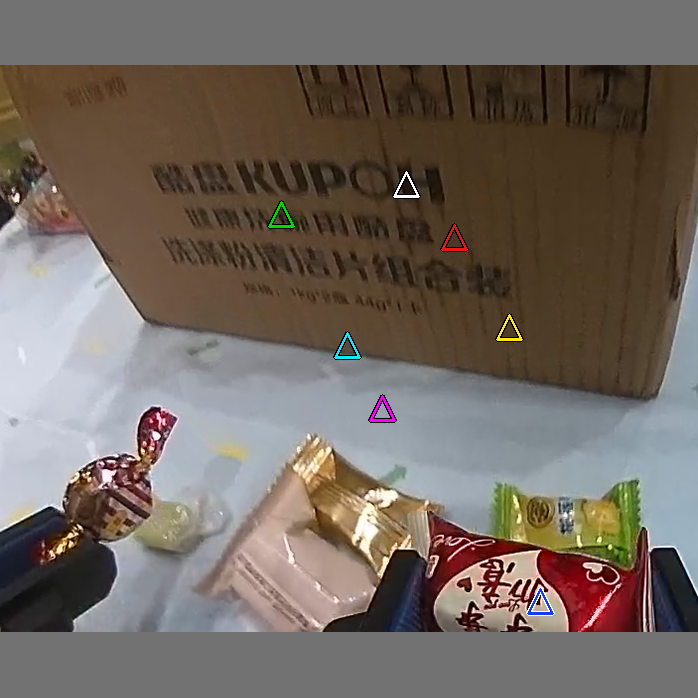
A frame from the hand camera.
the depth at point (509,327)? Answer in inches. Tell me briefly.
The depth is 7.3 inches.
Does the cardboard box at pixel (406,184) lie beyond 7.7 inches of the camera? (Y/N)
N.
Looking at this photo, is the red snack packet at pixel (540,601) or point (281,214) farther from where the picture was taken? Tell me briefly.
I'd go with point (281,214).
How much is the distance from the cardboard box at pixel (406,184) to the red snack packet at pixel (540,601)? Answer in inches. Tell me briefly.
Around 4.2 inches, point to point.
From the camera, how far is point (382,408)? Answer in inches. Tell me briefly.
About 8.7 inches from the camera.
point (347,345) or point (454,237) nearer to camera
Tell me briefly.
It's point (454,237).
